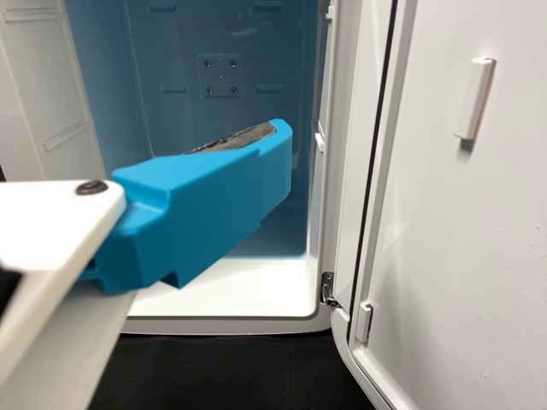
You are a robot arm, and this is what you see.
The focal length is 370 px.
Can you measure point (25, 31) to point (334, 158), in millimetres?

230

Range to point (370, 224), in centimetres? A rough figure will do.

25

